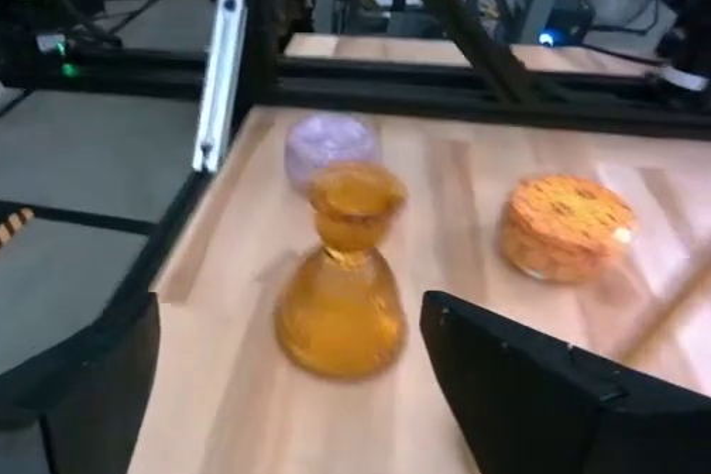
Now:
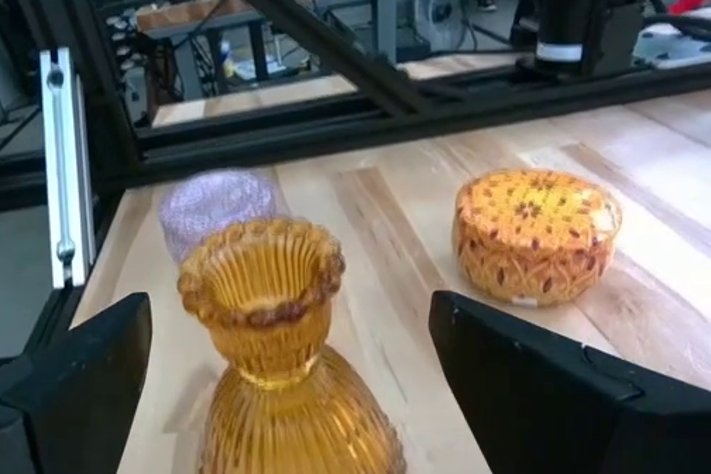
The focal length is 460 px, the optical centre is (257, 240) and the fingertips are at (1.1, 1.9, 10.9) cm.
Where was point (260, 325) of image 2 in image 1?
[349, 222]
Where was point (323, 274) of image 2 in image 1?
[392, 207]
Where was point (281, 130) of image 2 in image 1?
[396, 87]
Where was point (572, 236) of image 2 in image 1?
[586, 238]
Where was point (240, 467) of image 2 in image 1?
[308, 309]
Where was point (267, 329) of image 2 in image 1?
[351, 224]
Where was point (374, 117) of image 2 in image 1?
[480, 97]
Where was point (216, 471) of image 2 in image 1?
[291, 309]
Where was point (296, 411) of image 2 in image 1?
[351, 284]
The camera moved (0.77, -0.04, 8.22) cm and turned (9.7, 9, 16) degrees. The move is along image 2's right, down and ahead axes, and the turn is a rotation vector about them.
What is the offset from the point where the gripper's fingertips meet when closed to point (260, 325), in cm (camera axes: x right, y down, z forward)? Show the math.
In image 1: (349, 222)
Lens distortion: small
Without the rotation = (349, 222) rotated by (-9.7, -9, -16) degrees = (279, 285)
Disparity in y = 285 - 325 = -40 px
Pixels from centre = 285 - 240 = 45 px
Depth = (focal length * move down - pixels from centre * move ahead) / disparity = (460 * (-0.04) - 45 * 8.22) / (-40) = (-18.4 - 369.9) / (-40) = -388.3 / (-40) = 9.7 cm
Right of the camera = (x - centre x) * depth / focal length = (260 - 257) * 9.7 / 460 = 0.1 cm
Down from the camera = (y - centre y) * depth / focal length = (325 - 240) * 9.7 / 460 = 1.8 cm
Offset = (right, down, depth) - fingertips = (0.1, 1.8, 9.7) - (1.1, 1.9, 10.9) = (-1.0, -0.1, -1.2) cm
Would closing now pinch that exact spot? yes
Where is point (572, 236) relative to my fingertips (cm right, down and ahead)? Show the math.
In image 1: (586, 238)
Lens distortion: small
Without the rotation = (586, 238) rotated by (-9.7, -9, -16) degrees = (486, 239)
Disparity in x = 486 - 572 = -86 px
Pixels from centre = 486 - 257 = 229 px
Depth = (focal length * move right - pixels from centre * move ahead) / disparity = (460 * 0.77 - 229 * 8.22) / (-86) = (354.2 - 1882.38) / (-86) = -1528.18 / (-86) = 17.8 cm
Right of the camera: about 12.4 cm
Down from the camera: about -0.2 cm
Offset = (right, down, depth) - fingertips = (12.4, -0.2, 17.8) - (1.1, 1.9, 10.9) = (11.3, -2.1, 6.9) cm
Would closing now pinch that exact spot? no
